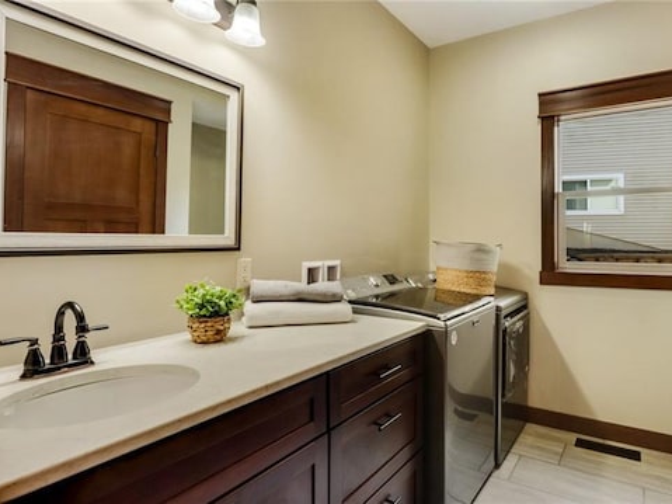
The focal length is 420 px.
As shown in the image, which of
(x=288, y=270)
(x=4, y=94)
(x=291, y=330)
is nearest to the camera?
(x=4, y=94)

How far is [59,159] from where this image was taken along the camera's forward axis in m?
1.26

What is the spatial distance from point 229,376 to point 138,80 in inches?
40.7

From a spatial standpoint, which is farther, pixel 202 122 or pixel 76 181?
pixel 202 122

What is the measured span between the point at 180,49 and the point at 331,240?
110 centimetres

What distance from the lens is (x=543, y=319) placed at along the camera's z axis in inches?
104

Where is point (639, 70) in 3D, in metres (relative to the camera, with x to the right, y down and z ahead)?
(1.82, -1.08, 2.36)

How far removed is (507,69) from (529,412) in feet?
7.69

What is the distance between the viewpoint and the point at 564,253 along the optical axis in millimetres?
2659

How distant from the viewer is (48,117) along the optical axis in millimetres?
1238

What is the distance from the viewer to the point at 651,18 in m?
2.31

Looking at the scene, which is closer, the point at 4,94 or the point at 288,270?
the point at 4,94

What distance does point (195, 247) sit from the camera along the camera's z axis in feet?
5.22

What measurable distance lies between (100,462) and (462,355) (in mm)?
1382

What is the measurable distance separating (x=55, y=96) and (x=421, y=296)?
1657mm

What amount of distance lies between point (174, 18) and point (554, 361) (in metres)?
2.75

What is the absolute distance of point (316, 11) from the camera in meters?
2.13

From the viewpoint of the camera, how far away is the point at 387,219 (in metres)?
2.70

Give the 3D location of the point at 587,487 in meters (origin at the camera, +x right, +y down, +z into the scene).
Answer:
(1.26, 1.18, 1.99)

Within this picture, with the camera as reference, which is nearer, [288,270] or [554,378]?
[288,270]

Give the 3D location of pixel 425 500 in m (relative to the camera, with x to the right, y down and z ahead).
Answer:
(0.36, 1.00, 1.65)

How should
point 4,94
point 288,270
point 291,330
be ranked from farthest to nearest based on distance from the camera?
point 288,270, point 291,330, point 4,94

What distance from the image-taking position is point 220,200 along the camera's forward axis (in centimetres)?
168
